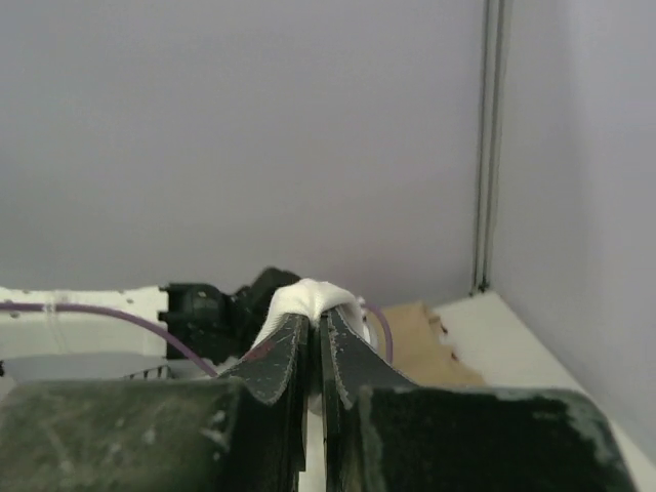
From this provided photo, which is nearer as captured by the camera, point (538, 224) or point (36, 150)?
point (36, 150)

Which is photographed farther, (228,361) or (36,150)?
(36,150)

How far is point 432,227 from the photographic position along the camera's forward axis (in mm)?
834

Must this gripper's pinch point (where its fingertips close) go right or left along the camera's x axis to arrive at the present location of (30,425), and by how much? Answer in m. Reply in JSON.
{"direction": "left", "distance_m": 0.020}

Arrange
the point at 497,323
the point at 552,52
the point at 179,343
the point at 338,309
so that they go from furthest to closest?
the point at 497,323 > the point at 552,52 > the point at 179,343 > the point at 338,309

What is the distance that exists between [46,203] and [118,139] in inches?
6.28

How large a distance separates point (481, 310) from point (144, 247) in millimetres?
675

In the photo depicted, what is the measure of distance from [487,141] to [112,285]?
739mm

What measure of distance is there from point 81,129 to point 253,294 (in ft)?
1.26

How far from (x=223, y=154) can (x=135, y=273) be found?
0.28 meters

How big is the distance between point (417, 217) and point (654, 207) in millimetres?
397

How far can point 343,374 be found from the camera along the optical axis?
0.08 meters

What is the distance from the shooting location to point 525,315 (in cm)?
80.2

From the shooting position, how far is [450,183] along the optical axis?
787 mm

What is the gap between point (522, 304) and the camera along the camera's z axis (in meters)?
0.80

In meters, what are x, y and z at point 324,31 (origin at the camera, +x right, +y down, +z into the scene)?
(-0.005, -0.324, 0.592)

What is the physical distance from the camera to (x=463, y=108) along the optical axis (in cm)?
71.0

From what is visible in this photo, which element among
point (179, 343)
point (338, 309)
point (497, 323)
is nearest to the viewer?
point (338, 309)

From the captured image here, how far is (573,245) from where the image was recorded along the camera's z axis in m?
0.62

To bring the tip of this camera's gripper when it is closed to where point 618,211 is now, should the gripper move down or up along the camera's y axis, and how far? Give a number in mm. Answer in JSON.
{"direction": "up", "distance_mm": 70}

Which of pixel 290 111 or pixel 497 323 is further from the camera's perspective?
pixel 497 323

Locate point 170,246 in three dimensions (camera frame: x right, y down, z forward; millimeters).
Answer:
(-282, -5, 718)

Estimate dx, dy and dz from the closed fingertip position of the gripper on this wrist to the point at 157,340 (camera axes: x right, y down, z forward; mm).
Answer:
(-170, 73, 258)

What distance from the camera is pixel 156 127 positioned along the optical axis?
0.61 m

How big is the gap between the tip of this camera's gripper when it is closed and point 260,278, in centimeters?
31.4

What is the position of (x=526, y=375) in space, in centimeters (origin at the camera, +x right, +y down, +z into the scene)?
(34.9, 22.2, 70.0)

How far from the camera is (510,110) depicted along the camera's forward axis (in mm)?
689
